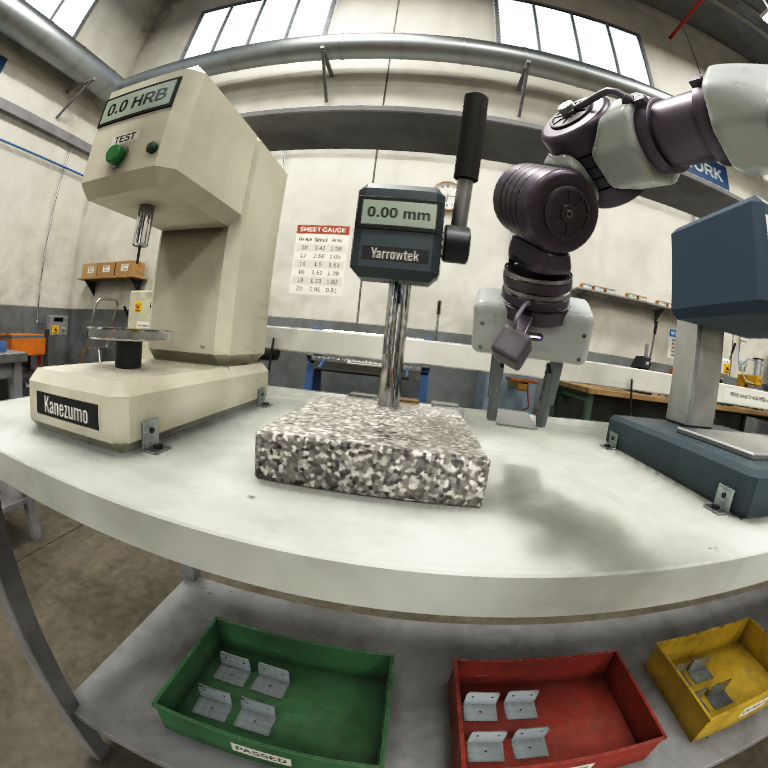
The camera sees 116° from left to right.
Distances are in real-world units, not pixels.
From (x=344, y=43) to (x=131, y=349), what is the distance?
12.775ft

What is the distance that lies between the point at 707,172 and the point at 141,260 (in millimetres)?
6567

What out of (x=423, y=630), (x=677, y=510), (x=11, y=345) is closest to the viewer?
(x=677, y=510)

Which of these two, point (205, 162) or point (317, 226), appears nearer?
point (205, 162)

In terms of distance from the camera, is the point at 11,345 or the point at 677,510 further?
the point at 11,345

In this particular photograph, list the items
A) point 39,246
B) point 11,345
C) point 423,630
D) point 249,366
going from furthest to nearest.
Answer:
point 39,246 > point 11,345 > point 423,630 > point 249,366

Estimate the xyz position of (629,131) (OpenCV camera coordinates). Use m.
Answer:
(0.167, -0.171, 0.179)

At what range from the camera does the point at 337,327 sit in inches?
130.86

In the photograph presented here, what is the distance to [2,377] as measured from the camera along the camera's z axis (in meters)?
1.02

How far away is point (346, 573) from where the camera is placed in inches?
9.06

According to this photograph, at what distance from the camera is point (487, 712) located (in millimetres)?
631

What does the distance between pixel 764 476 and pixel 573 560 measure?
0.29 metres

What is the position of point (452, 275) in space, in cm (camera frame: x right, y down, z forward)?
(60.0, -95.1, 319.8)

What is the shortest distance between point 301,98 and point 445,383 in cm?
329.4

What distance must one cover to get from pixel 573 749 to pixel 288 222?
3857 mm

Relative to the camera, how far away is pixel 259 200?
0.59m

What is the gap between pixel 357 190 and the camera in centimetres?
318.6

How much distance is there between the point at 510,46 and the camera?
245.8 centimetres

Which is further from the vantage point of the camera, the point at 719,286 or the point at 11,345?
the point at 11,345

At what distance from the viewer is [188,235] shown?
551 millimetres

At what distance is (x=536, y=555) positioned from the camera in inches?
9.74

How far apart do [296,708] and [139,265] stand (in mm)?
4108

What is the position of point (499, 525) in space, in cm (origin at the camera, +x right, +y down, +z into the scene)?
(9.9, 12.1, 29.8)
